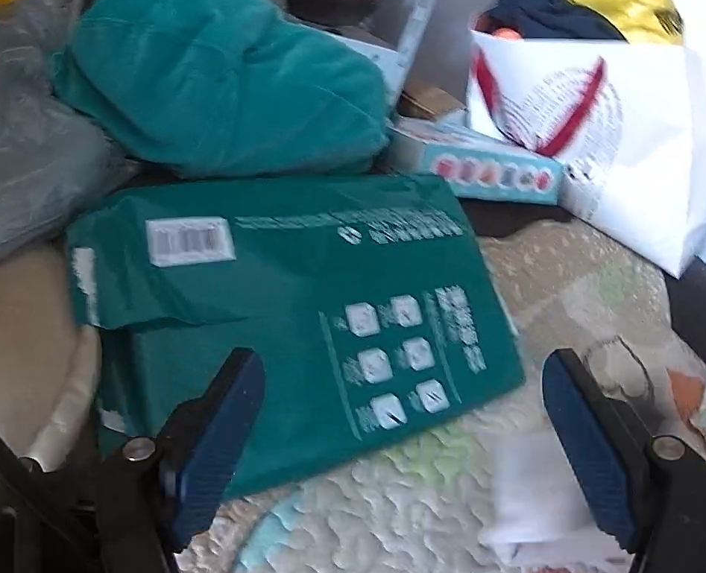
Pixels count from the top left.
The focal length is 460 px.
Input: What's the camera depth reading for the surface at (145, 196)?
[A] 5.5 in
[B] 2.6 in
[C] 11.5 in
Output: [C] 11.5 in
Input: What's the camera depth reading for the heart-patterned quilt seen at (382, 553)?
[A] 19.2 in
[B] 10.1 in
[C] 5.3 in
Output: [B] 10.1 in
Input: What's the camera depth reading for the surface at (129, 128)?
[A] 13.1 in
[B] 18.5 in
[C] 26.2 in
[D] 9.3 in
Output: [A] 13.1 in
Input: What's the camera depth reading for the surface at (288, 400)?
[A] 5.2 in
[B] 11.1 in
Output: [B] 11.1 in
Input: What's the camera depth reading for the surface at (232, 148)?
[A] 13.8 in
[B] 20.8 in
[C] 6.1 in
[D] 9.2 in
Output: [A] 13.8 in
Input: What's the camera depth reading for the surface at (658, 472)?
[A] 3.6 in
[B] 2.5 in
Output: [B] 2.5 in
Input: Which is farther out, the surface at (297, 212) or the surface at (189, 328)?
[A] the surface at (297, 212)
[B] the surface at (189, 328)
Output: [A] the surface at (297, 212)
